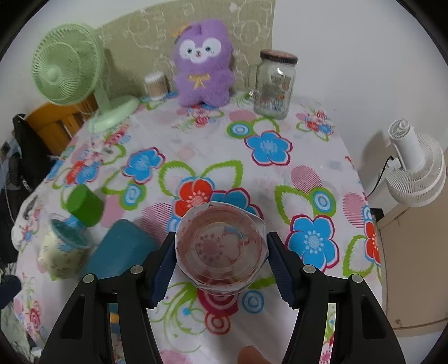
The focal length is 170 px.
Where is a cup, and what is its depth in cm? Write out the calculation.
Pixel: (221, 247)
Edge pixels: (177, 227), (261, 267)
Size in pixels = √((261 − 177)² + (267 − 227)²) = 93 px
Real size ≈ 5.8 cm
Distance from the camera = focal length × real size / size in pixels = 170 × 5.8 / 93 = 10.6 cm
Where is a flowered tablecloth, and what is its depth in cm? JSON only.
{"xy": [212, 146], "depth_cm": 28.7}
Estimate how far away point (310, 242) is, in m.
0.190
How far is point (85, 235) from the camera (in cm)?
19.7
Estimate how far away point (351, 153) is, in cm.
53.8
